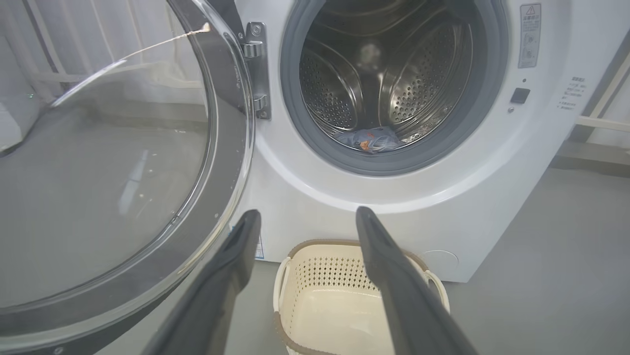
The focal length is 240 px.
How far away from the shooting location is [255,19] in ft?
1.08

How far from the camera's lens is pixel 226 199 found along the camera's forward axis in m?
0.26

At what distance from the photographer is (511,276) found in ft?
1.98

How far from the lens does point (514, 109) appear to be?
1.195 feet

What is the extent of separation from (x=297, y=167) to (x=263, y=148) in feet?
0.24

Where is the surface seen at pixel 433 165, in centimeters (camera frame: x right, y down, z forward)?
(21.5, -1.0, 43.6)

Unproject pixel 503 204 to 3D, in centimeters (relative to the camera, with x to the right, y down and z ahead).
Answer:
(35.0, 6.2, 44.2)

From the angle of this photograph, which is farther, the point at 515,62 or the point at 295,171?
the point at 295,171

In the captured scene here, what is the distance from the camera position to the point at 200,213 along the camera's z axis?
26.0cm

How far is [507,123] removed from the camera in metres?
0.38

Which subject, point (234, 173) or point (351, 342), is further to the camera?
point (351, 342)

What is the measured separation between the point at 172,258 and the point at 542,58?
0.52 metres

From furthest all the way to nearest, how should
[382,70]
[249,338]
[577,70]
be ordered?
[382,70], [249,338], [577,70]

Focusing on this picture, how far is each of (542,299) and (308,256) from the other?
0.57 m

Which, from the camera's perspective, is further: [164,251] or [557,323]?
[557,323]

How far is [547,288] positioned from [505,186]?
0.39 meters

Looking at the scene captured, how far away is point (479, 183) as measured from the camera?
1.384 ft

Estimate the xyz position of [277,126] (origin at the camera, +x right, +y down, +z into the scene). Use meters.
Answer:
(-0.065, -0.078, 0.420)

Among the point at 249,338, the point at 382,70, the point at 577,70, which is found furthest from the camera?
the point at 382,70

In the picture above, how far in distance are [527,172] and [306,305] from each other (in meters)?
0.51

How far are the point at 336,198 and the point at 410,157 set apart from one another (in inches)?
6.37

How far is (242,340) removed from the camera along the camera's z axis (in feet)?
1.56

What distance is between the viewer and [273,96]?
391 millimetres
